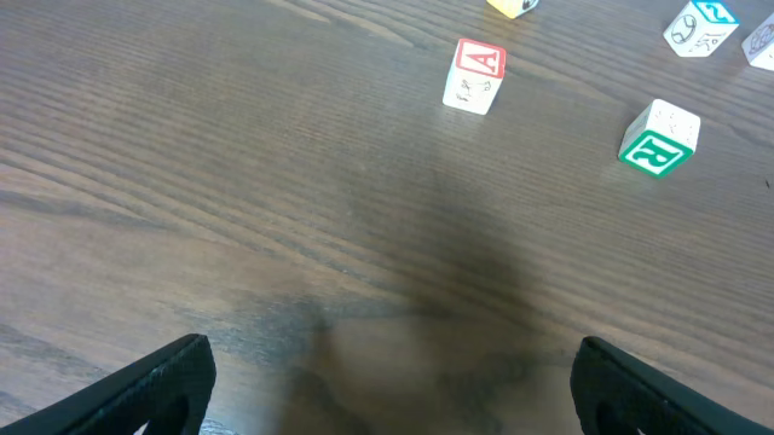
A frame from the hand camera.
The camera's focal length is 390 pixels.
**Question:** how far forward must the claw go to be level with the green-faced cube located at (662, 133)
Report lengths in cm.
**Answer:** 15.4

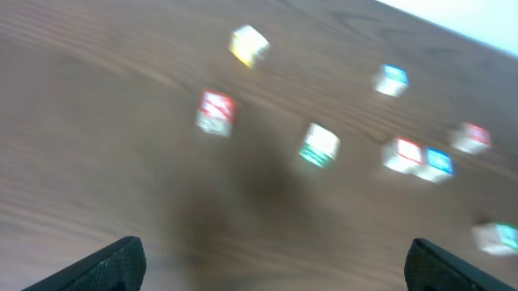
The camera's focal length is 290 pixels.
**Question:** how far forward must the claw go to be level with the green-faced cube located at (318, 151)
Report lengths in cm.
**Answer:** 21.5

